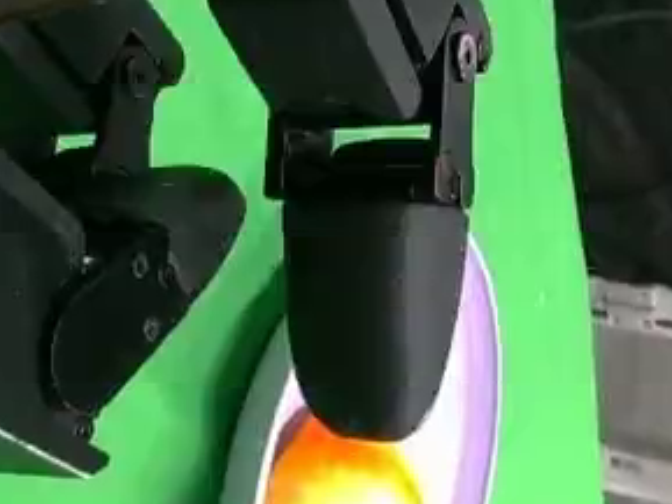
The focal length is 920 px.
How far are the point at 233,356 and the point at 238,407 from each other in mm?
17

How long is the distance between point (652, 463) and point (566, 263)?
3.059 feet

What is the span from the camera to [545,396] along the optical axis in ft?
1.90

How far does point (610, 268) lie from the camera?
115.5 centimetres

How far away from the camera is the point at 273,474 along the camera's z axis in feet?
0.91

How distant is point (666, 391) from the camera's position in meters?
1.41

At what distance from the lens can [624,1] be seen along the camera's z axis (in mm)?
935

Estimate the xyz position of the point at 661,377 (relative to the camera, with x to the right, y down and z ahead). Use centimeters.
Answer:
(49.2, 19.0, 139.7)

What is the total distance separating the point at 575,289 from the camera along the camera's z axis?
0.62 meters

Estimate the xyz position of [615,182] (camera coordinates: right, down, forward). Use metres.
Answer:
(0.330, -0.083, 1.076)

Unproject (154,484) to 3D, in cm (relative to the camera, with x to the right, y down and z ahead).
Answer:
(-4.8, 6.2, 25.4)

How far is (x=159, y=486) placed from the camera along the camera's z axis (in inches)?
10.09

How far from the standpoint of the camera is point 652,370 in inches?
55.24

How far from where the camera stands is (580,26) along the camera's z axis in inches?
38.35
